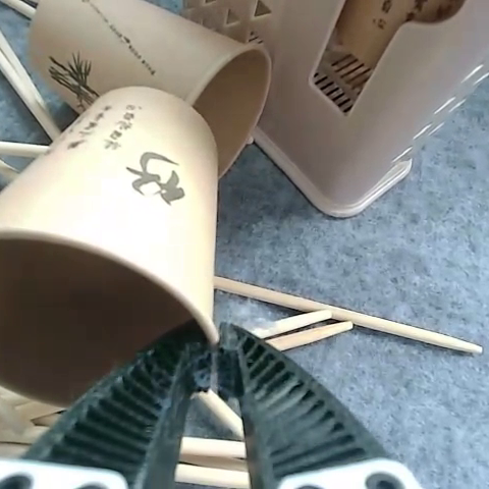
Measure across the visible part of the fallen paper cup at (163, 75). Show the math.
Actual size ≈ 10.2 cm
Opposite edges: (34, 17), (258, 119)
Apparent size = √((258 − 34)² + (119 − 17)²) = 246 px
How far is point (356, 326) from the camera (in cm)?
21.3
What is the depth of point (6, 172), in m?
0.207
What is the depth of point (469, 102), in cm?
29.5
